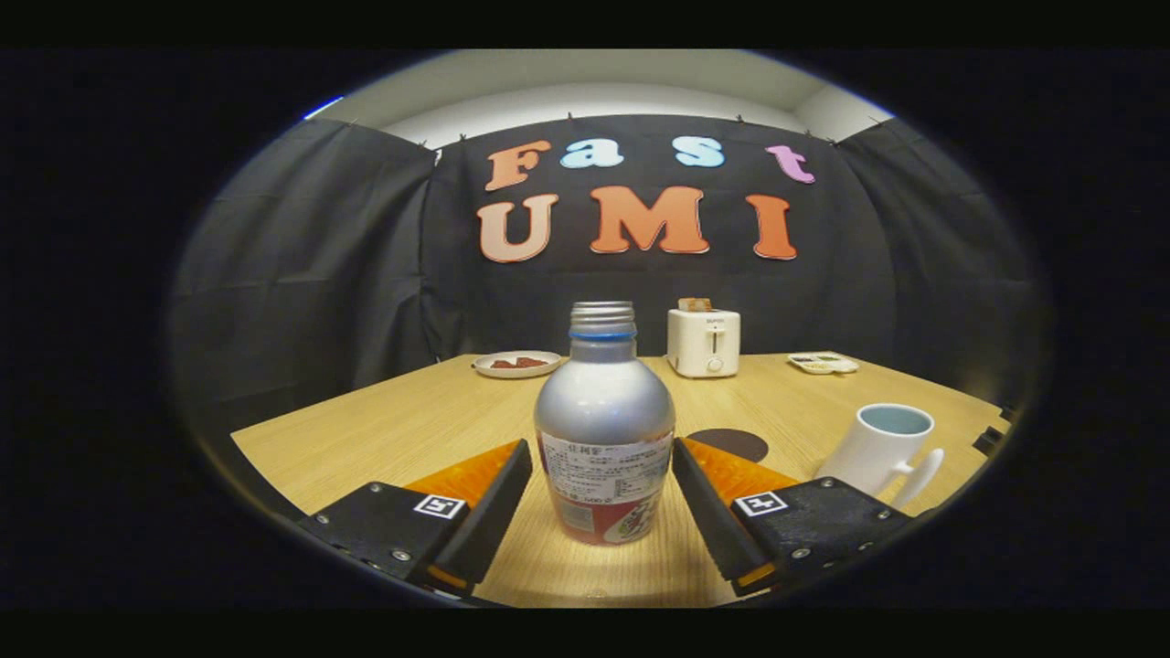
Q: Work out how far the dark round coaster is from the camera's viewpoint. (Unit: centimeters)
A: ~28.9 cm
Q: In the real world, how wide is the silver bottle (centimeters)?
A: ~6.6 cm
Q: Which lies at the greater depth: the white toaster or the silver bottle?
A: The white toaster
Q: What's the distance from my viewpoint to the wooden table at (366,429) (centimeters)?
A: ~32.1 cm
